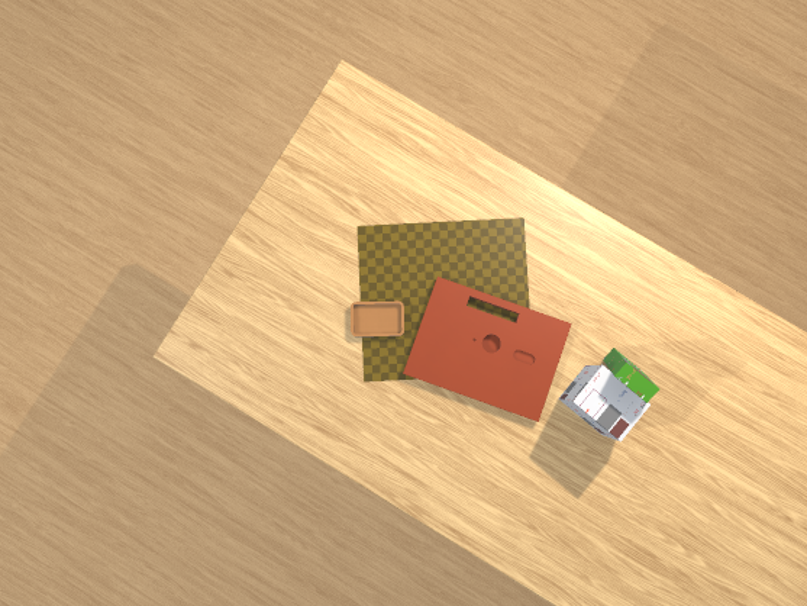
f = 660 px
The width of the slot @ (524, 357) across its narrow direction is 1.6 cm.
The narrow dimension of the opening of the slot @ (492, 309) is 1.6 cm.
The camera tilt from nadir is 6°.
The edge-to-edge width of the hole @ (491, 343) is 2.8 cm.
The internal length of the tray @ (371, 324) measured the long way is 7.3 cm.
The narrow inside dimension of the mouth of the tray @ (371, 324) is 4.5 cm.
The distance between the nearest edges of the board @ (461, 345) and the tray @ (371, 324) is 1.9 cm.
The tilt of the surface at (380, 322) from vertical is 90°.
